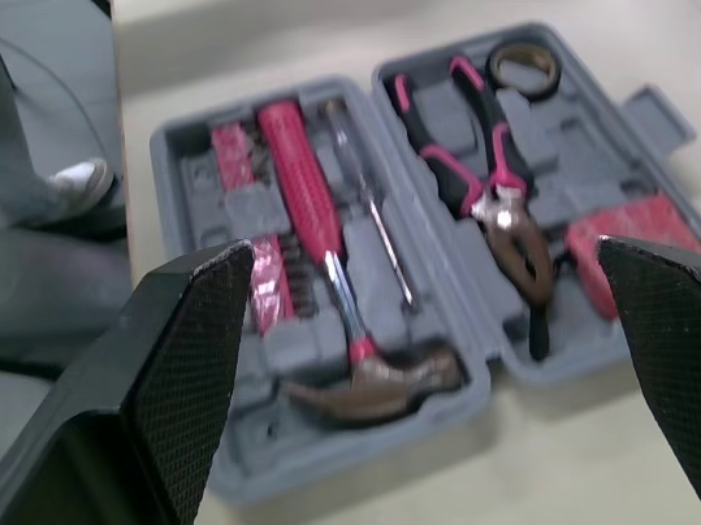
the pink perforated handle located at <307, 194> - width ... 0.021 metres
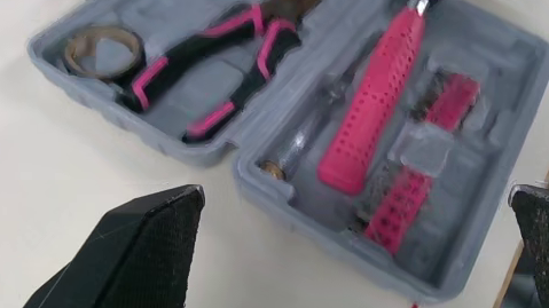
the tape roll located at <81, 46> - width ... 0.043 metres
